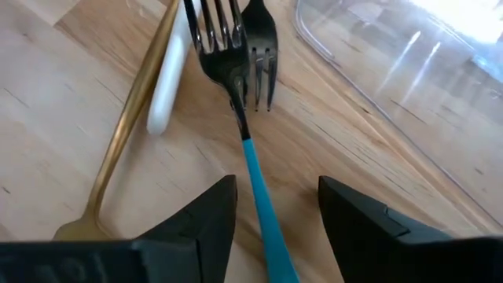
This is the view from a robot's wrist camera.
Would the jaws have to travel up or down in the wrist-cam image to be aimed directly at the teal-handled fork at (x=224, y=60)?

Up

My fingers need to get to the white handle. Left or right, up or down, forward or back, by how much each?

48 millimetres left, 42 millimetres up and 14 millimetres forward

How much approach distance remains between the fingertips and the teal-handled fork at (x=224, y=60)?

8 millimetres

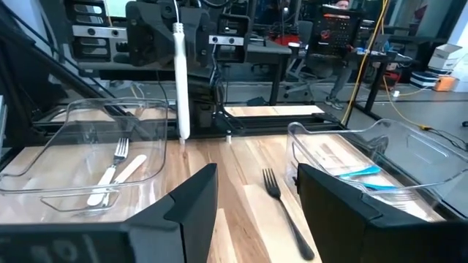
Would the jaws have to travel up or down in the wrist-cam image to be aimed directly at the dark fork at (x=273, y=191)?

Down

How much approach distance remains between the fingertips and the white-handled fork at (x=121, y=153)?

333 millimetres

